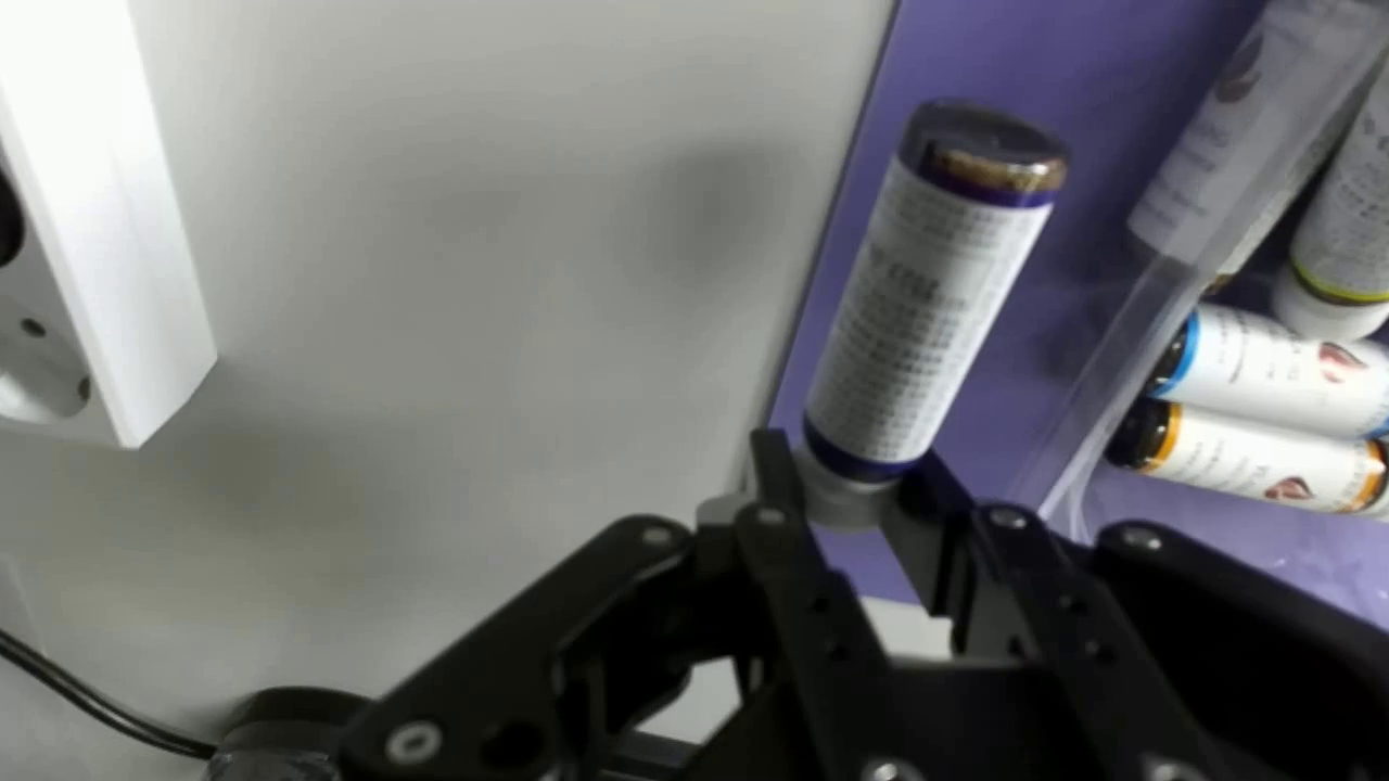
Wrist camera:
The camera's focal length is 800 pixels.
[request] Please tell me how long the bottle located at (930,309) is. (in cm) Use a full sentence.
[reply] The longest side of the bottle located at (930,309) is approximately 8.0 centimeters.
[request] Teleop here, how wide is the bottle located at (930,309) so I can set the jaws, in cm? Use a full sentence.
[reply] To fit around the bottle located at (930,309), the fingers should spread 2.5 centimeters.
[request] what is distance of the bottle located at (930,309) to the camera
(in cm) Use a full sentence.
[reply] The depth of the bottle located at (930,309) is 12.6 centimeters.
